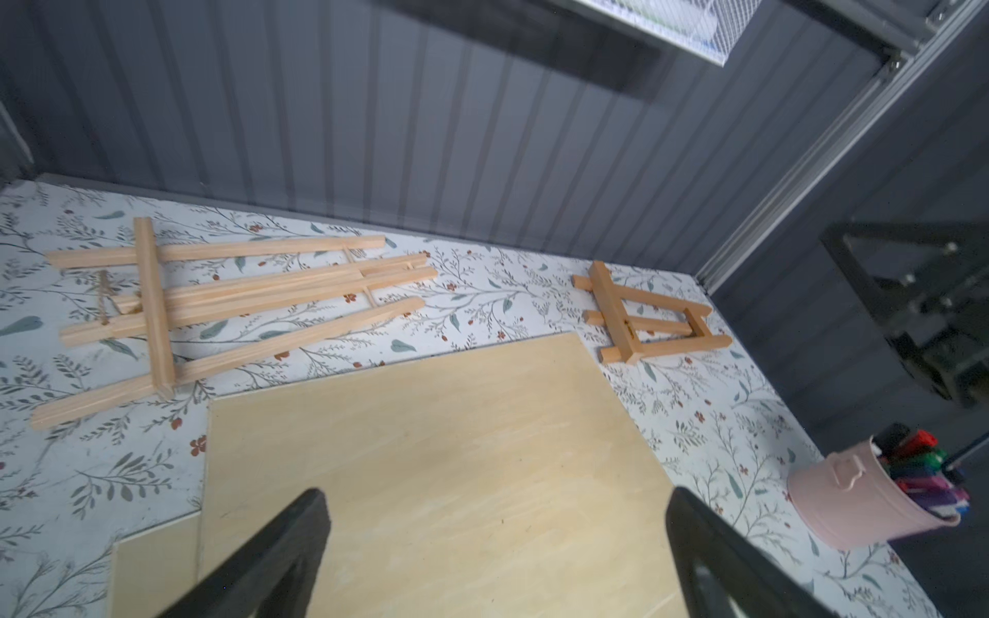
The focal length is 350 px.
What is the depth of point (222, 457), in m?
0.295
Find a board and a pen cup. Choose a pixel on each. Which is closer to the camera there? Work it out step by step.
Board: at (486, 468), depth ~ 36.7 cm
Pen cup: at (850, 503), depth ~ 40.6 cm
Comparison: 36.7 < 40.6
Answer: board
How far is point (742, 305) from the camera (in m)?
0.736
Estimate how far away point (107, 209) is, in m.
0.435
